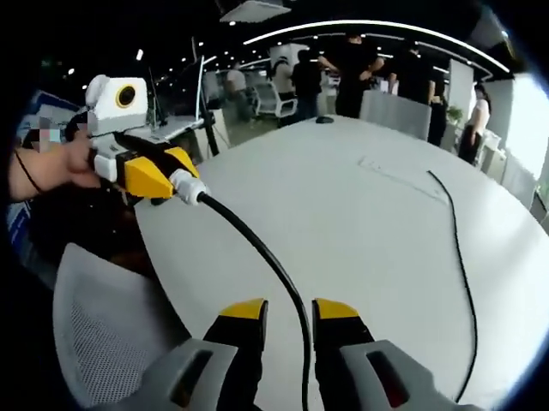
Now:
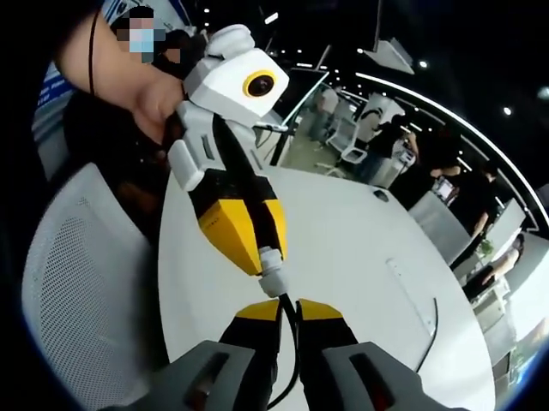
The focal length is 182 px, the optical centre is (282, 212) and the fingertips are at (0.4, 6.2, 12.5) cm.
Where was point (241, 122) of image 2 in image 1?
[133, 126]
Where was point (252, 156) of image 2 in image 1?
[152, 138]
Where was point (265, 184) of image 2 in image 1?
[164, 144]
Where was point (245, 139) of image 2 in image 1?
[142, 133]
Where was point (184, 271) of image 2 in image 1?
[181, 274]
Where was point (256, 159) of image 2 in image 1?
[153, 139]
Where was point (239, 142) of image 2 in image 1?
[138, 136]
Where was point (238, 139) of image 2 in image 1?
[137, 135]
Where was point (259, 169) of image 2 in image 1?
[158, 140]
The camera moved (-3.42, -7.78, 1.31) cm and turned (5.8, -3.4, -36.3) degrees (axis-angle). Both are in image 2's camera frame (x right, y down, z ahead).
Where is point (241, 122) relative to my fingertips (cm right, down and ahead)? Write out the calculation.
Match in image 1: (133, 126)
Lens distortion: too large to triangulate
Depth ≈ 13.9 cm
Right of the camera ≈ -3.5 cm
Down from the camera ≈ -7.8 cm
Offset = (right, down, depth) - fingertips = (-3.5, -7.8, 13.9) - (0.4, 6.2, 12.5) = (-3.9, -14.0, 1.4) cm
Between the fingers? no
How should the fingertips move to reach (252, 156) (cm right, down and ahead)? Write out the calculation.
Match in image 1: (152, 138)
Lens distortion: too large to triangulate
Depth ≈ 13.9 cm
Right of the camera ≈ -2.4 cm
Down from the camera ≈ -4.5 cm
Offset = (right, down, depth) - fingertips = (-2.4, -4.5, 13.9) - (0.4, 6.2, 12.5) = (-2.8, -10.7, 1.4) cm
Between the fingers? no
